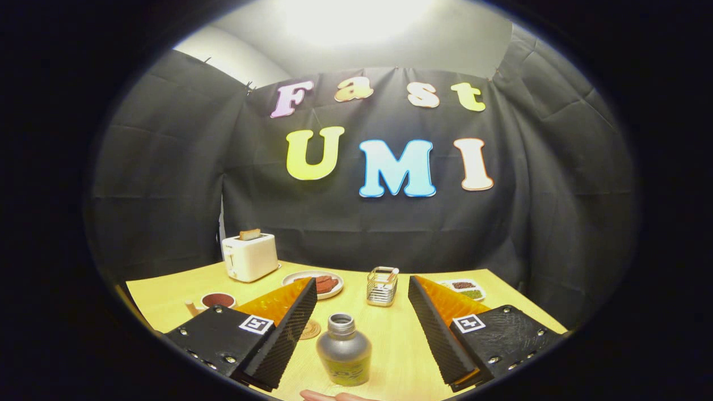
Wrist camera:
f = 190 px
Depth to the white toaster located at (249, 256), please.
The depth is 0.510 m.
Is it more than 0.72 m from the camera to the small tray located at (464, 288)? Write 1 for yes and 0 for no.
0
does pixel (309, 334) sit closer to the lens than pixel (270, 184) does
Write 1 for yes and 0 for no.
1
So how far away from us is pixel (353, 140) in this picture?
It's 0.869 m away.
